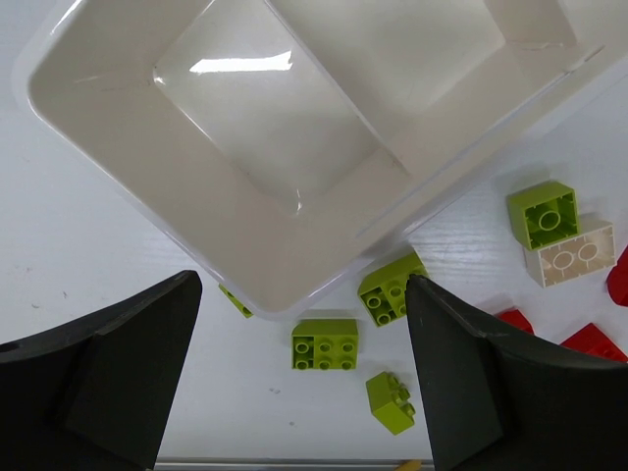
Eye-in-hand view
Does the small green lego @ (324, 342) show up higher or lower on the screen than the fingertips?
Lower
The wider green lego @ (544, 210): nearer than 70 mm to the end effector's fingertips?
Nope
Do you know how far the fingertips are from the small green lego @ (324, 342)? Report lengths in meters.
0.13 m
